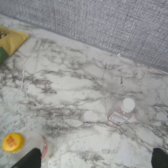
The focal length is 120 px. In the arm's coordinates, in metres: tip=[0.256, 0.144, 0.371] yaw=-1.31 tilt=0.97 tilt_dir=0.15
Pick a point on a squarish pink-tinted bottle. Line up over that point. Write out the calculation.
Squarish pink-tinted bottle: at (120, 114)
Where the gripper would land: (81, 157)
Offset right in the image ≈ 0.115 m
Offset up in the image ≈ 0.118 m
Image right, in the arm's axes = (cos(yaw), sin(yaw)) = (cos(-1.31), sin(-1.31)) = (0.258, -0.966)
Image up, in the arm's axes = (-sin(yaw), cos(yaw)) = (0.966, 0.258)
Move = offset right · image right + offset up · image up = 0.115 · (0.258, -0.966) + 0.118 · (0.966, 0.258) = (0.144, -0.081) m
New position = tip + move = (0.256, 0.144) + (0.144, -0.081) = (0.400, 0.063) m
Distance to move = √(0.144² + (-0.081)²) = 0.165 m
Lined up to begin with (within 0.02 m)? 0.165 ≥ 0.02, so no
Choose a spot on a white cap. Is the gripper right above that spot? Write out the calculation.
White cap: at (128, 103)
Where the gripper would land: (81, 157)
Offset right in the image ≈ 0.129 m
Offset up in the image ≈ 0.137 m
Image right, in the arm's axes = (cos(yaw), sin(yaw)) = (cos(-1.31), sin(-1.31)) = (0.258, -0.966)
Image up, in the arm's axes = (-sin(yaw), cos(yaw)) = (0.966, 0.258)
Move = offset right · image right + offset up · image up = 0.129 · (0.258, -0.966) + 0.137 · (0.966, 0.258) = (0.166, -0.089) m
New position = tip + move = (0.256, 0.144) + (0.166, -0.089) = (0.422, 0.055) m
Distance to move = √(0.166² + (-0.089)²) = 0.188 m
Lined up (within 0.02 m)? 0.188 ≥ 0.02, so no
